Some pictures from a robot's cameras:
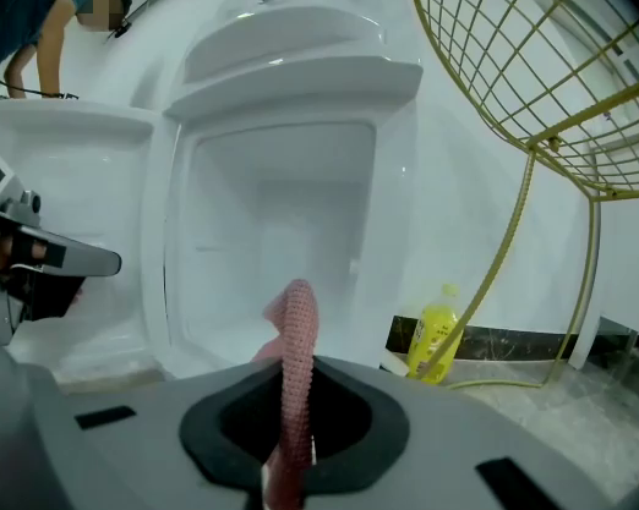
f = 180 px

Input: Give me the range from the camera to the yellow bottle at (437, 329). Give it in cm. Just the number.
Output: 28.8
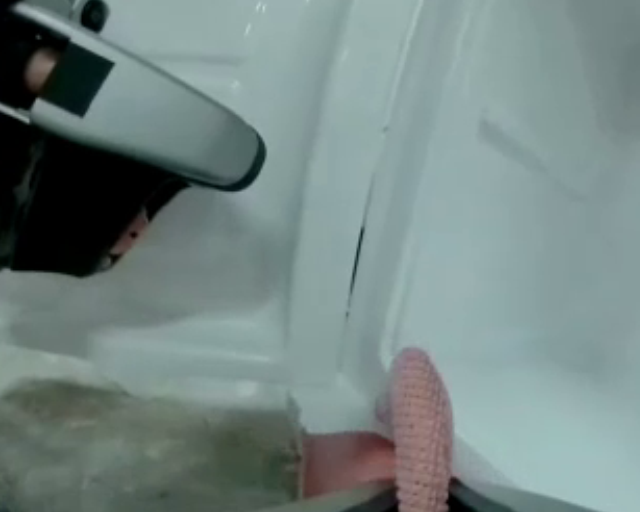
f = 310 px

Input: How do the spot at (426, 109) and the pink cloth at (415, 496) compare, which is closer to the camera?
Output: pink cloth at (415, 496)
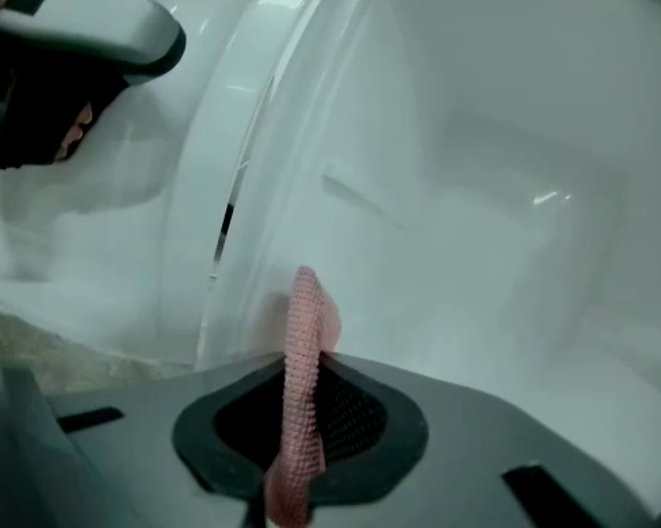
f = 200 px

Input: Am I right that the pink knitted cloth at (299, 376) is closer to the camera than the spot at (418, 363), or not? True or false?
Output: true
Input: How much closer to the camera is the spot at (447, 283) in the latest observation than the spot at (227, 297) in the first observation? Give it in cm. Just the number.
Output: 10.3
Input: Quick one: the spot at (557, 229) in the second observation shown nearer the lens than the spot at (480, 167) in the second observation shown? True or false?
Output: false
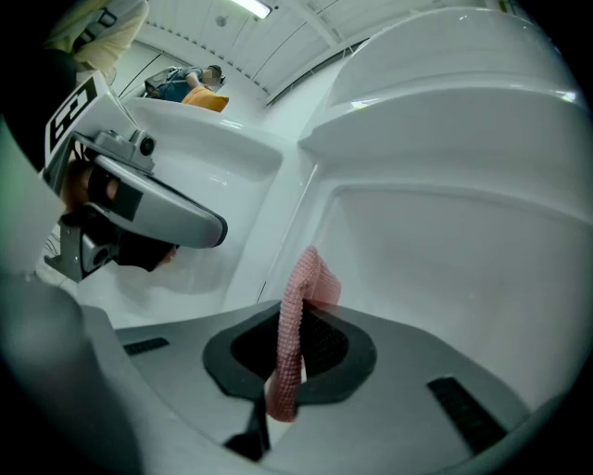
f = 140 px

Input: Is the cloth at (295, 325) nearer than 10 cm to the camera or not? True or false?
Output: true
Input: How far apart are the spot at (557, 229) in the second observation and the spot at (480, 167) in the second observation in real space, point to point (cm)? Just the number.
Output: 8.7
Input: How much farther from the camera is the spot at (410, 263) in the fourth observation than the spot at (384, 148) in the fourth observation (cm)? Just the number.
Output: 9.0
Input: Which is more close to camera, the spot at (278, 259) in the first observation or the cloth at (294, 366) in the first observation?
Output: cloth at (294, 366) in the first observation
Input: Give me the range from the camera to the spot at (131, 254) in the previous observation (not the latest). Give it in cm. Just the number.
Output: 10.4
